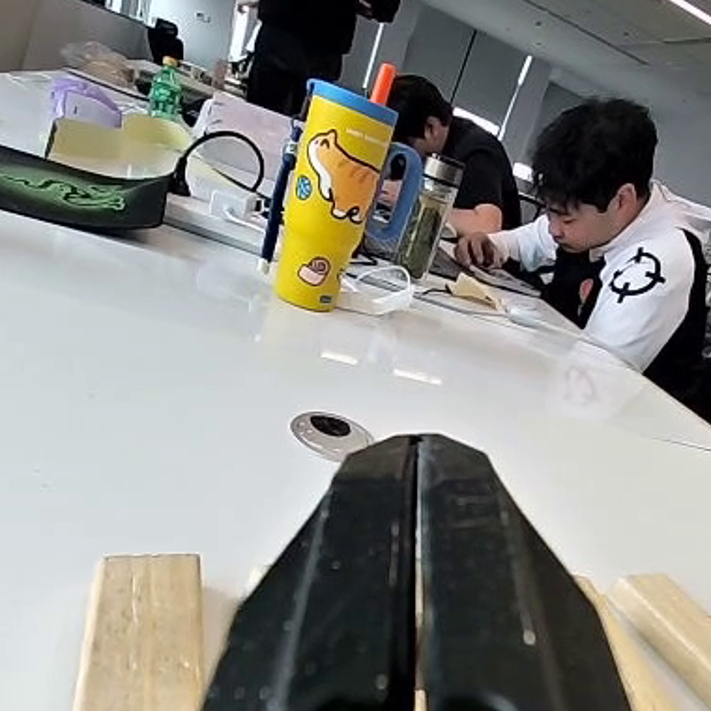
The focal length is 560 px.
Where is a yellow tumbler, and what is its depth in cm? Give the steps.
Position in the image: (347, 148)
Opposite edges: (328, 309), (372, 101)
Size in the image = sqrt((372 - 328)^2 + (309 - 101)^2) = 213 px
True size ≈ 20.3 cm
Distance from the camera = focal length * true size / size in the image = 560 * 20.3 / 213 = 53.4 cm
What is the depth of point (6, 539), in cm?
21.9
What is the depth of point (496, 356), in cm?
68.5
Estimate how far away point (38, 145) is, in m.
0.81
